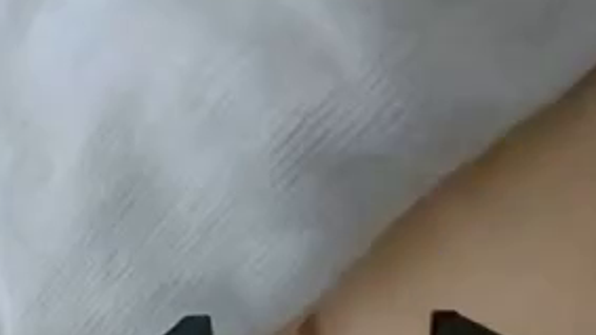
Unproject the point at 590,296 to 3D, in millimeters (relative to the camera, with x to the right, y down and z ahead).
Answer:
(51, 23, 120)

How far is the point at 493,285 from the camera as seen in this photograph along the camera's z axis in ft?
0.430

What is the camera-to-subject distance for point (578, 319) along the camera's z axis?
121 mm

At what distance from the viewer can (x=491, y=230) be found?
13.1cm

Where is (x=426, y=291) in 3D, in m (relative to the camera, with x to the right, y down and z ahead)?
(0.026, 0.026, 0.141)

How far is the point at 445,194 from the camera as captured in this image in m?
0.137

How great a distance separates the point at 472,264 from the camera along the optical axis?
13.4 centimetres

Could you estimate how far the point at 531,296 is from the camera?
127 mm

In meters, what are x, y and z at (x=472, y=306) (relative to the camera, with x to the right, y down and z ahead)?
(0.034, 0.028, 0.134)

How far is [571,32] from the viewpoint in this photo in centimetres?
11.5

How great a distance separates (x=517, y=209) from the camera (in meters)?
0.127

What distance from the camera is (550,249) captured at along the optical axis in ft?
0.406
